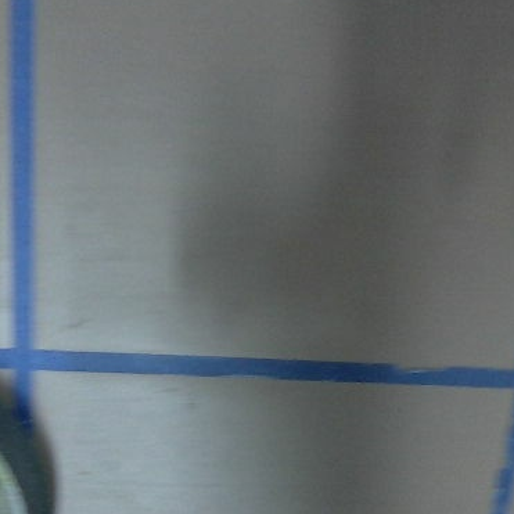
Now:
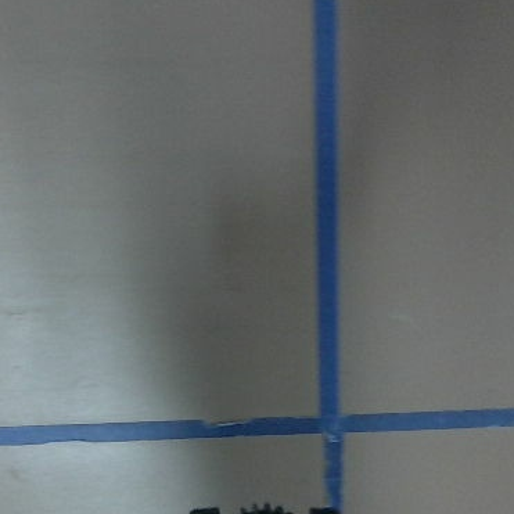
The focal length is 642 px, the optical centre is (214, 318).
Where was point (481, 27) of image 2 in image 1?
out of view
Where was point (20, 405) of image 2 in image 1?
[205, 333]
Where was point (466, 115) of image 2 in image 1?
out of view
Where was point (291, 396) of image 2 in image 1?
[490, 346]
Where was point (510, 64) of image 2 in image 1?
out of view
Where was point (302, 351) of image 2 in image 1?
[510, 297]
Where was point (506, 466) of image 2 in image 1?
out of view
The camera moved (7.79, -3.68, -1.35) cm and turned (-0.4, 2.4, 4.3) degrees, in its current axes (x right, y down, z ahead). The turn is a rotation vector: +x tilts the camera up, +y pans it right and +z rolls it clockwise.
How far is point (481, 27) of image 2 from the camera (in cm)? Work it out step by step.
Match in image 1: out of view, so can't triangulate
Depth ≈ 27.3 cm
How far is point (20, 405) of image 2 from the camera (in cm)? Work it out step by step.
Match in image 1: (205, 333)
Lens distortion: small
Corrected for the turn = (205, 333) rotated by (0.4, -2.4, -4.3) degrees = (179, 330)
Parallax in x = 179 - 20 = 159 px
Pixels from centre = 179 - 214 = -35 px
Depth = (focal length × move right - pixels from centre × move ahead) / parallax = (642 × 7.79 - (-35) × (-1.35)) / 159 = (5001.18 - 47.25) / 159 = 4953.93 / 159 = 31.2 cm
